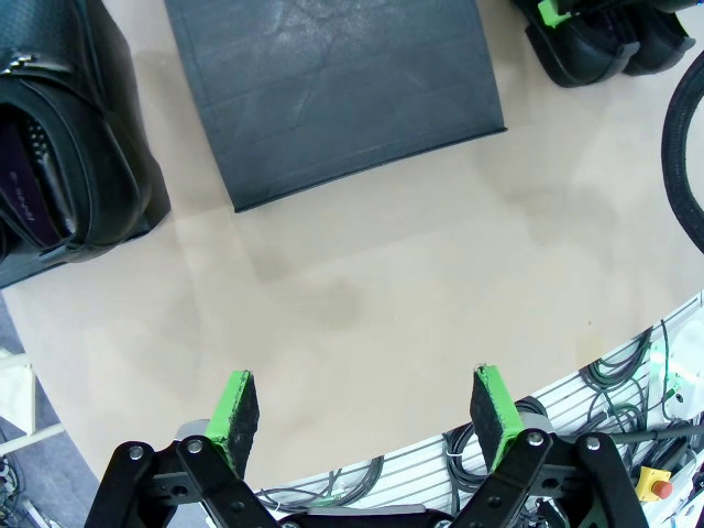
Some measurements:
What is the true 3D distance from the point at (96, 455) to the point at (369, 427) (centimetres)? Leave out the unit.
31.4
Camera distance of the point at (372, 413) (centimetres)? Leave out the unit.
37.2
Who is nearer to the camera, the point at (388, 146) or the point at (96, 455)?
point at (388, 146)
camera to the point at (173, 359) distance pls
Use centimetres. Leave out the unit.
34.2
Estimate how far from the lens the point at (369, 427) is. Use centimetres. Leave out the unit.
37.4
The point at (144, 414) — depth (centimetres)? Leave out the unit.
34.8
